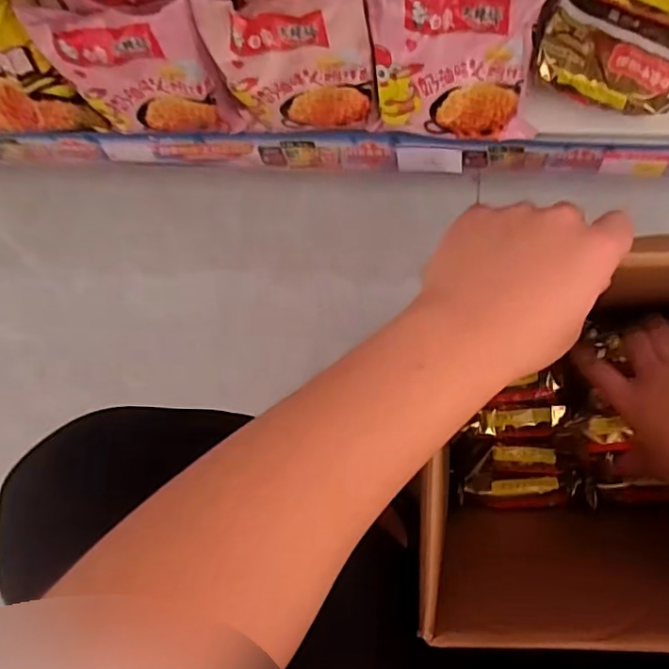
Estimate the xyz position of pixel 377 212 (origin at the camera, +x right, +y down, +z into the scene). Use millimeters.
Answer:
(61, -150, 762)

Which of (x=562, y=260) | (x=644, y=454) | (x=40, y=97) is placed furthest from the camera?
(x=40, y=97)

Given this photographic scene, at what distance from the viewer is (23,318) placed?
0.857 m

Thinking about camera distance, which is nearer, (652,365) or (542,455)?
(652,365)

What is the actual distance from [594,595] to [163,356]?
0.611 m

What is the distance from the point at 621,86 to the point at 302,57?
0.939ft

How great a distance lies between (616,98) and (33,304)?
0.750 meters

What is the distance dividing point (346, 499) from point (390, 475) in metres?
0.023

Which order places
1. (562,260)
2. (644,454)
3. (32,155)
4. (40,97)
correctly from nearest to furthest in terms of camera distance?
(562,260) < (644,454) < (40,97) < (32,155)

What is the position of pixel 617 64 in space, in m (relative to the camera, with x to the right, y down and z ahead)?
(0.263, -0.246, 0.529)

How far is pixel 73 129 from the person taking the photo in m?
0.682

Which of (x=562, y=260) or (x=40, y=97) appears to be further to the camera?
(x=40, y=97)

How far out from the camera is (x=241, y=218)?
2.587ft

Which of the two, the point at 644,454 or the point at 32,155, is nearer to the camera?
the point at 644,454

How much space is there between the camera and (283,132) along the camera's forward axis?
0.648 m

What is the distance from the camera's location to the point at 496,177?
724 mm

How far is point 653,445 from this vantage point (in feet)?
1.364

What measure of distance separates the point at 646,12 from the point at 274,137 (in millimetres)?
376

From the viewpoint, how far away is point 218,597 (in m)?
0.256

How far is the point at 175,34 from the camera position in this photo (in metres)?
0.547

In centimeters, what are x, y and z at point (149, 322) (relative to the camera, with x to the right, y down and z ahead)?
(-23.6, -0.9, 83.0)

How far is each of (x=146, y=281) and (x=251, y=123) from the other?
285mm

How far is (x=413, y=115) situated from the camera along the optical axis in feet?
1.916
